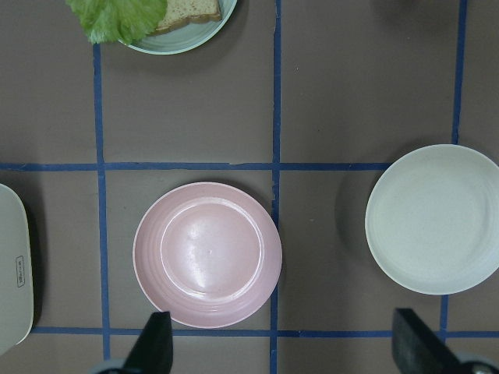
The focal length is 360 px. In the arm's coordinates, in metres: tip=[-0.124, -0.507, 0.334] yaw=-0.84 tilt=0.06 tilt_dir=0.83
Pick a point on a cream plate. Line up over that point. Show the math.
Cream plate: pixel (432, 213)
Going straight down, the gripper lands at: (264, 217)
Offset right in the picture: about 0.231 m
Offset up in the picture: about 0.000 m
Picture right, in the arm's axes = (cos(yaw), sin(yaw)) = (cos(-0.84), sin(-0.84)) = (0.667, -0.745)
Picture up, in the arm's axes = (-sin(yaw), cos(yaw)) = (0.745, 0.667)
Move = offset right * picture right + offset up * picture up = 0.231 * (0.667, -0.745) + 0.000 * (0.745, 0.667) = (0.154, -0.172) m
Goal = tip + move = (-0.124, -0.507) + (0.154, -0.172) = (0.030, -0.679) m
Length of the move = sqrt(0.154^2 + (-0.172)^2) = 0.231 m
Lined up before moving (within 0.02 m)? 0.231 >= 0.02, so no
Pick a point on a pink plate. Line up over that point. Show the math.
Pink plate: pixel (208, 253)
Going straight down, the gripper lands at: (264, 217)
Offset right in the picture: about -0.081 m
Offset up in the picture: about -0.051 m
Picture right, in the arm's axes = (cos(yaw), sin(yaw)) = (cos(-0.84), sin(-0.84)) = (0.667, -0.745)
Picture up, in the arm's axes = (-sin(yaw), cos(yaw)) = (0.745, 0.667)
Move = offset right * picture right + offset up * picture up = -0.081 * (0.667, -0.745) + (-0.051) * (0.745, 0.667) = (-0.092, 0.026) m
Goal = tip + move = (-0.124, -0.507) + (-0.092, 0.026) = (-0.216, -0.481) m
Length of the move = sqrt((-0.092)^2 + 0.026^2) = 0.096 m
Lined up before moving (within 0.02 m)? 0.096 >= 0.02, so no
